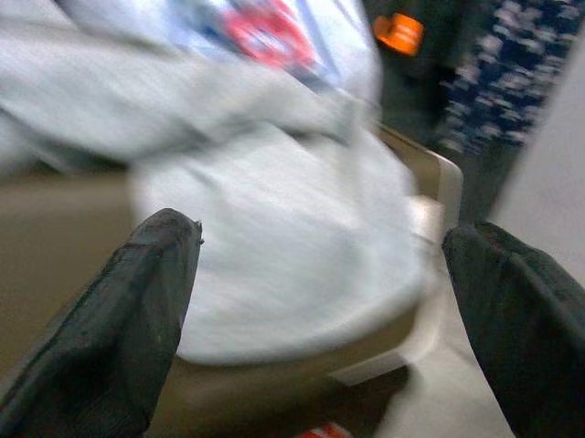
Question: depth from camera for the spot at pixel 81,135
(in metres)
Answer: About 0.222 metres.

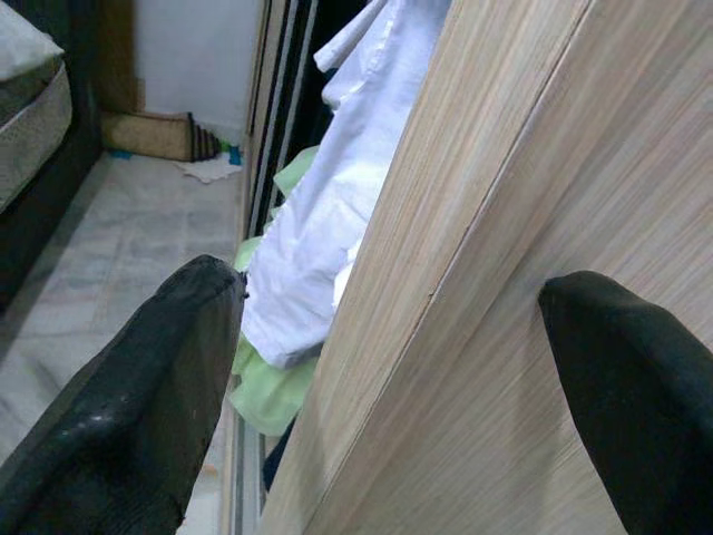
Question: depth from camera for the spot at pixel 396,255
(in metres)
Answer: About 0.100 metres.

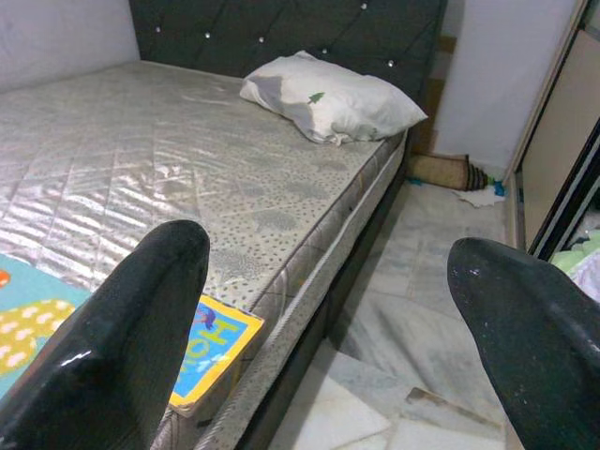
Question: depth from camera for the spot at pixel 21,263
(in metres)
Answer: About 0.655 metres.

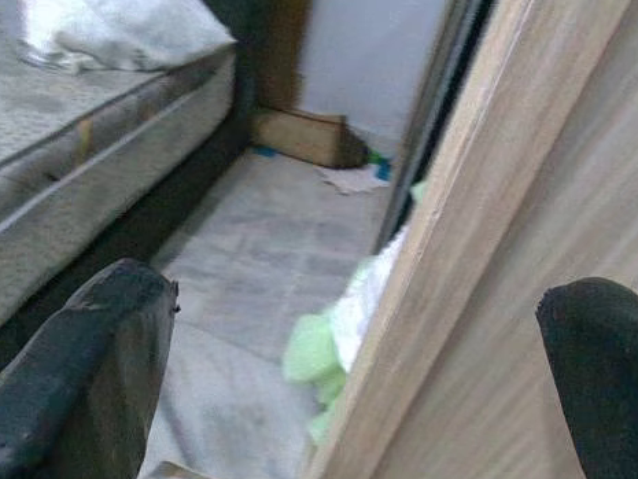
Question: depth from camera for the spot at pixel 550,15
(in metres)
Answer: About 0.094 metres.

